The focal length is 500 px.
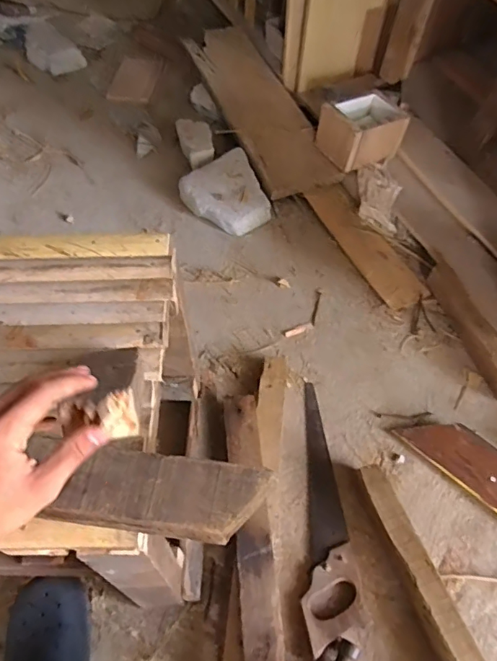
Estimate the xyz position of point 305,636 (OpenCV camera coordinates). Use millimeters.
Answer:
(82, 442, 713)

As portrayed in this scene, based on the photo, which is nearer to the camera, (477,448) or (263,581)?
(263,581)

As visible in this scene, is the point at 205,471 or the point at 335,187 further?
the point at 335,187

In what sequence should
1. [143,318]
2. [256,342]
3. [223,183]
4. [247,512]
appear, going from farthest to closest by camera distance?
[223,183], [256,342], [143,318], [247,512]

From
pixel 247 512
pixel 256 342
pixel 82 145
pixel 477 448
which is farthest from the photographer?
pixel 82 145

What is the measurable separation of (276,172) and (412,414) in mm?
640

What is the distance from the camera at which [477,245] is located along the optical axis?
107.4 cm

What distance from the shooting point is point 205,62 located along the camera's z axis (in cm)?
139.9

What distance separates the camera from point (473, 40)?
1429mm

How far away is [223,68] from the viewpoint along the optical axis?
1379 millimetres

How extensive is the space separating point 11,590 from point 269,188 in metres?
0.950

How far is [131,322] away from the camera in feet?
1.807

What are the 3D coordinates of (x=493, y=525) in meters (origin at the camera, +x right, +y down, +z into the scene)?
(0.393, 0.314, 0.809)

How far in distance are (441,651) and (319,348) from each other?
0.528 meters

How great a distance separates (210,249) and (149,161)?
1.241 feet

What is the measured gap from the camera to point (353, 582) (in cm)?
74.2

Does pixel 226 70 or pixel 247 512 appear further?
pixel 226 70

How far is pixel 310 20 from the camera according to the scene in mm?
1265

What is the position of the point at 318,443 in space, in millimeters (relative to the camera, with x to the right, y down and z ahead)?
(123, 200, 880)

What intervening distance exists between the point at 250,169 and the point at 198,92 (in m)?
0.356

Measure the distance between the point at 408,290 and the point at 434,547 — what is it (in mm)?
508

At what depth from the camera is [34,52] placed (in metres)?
1.618

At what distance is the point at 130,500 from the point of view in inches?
15.63
